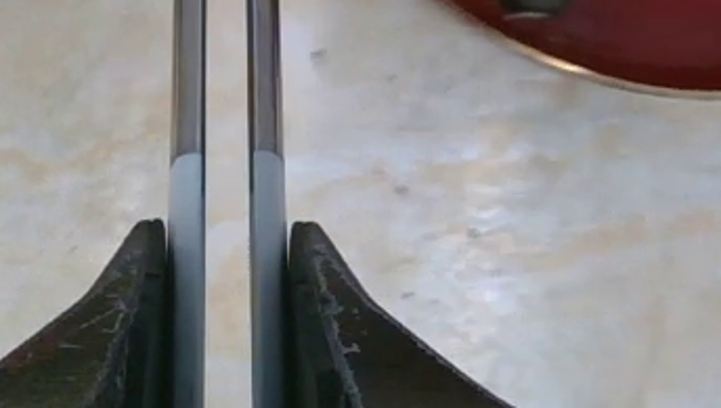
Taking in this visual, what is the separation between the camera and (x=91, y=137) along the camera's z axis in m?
0.32

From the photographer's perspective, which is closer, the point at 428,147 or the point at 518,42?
the point at 518,42

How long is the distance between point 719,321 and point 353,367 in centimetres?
28.9

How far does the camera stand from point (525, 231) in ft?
1.10

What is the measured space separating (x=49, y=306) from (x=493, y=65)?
7.17 inches

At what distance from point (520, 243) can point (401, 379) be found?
255mm

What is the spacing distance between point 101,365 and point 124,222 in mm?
245

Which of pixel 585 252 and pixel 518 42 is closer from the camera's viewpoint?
pixel 518 42

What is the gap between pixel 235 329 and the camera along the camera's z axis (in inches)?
12.94

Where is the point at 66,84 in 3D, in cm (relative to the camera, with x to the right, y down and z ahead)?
(-10.6, -4.3, 31.3)

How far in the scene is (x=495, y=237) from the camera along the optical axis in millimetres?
334

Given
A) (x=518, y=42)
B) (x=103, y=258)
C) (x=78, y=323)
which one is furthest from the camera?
(x=103, y=258)

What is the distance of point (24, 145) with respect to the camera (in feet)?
1.03

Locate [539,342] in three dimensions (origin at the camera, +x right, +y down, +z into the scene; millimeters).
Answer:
(63, 49, 342)

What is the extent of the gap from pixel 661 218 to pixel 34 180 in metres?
0.23

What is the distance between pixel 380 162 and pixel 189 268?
204 millimetres

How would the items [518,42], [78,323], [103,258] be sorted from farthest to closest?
[103,258]
[518,42]
[78,323]

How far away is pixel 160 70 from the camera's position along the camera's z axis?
0.32 m

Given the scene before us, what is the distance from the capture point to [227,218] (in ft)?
1.06

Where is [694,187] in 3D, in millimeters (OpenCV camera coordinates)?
(118, -7, 338)

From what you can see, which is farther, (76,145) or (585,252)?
(585,252)

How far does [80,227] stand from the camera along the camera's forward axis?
12.66 inches

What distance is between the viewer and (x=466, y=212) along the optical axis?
33.2 cm
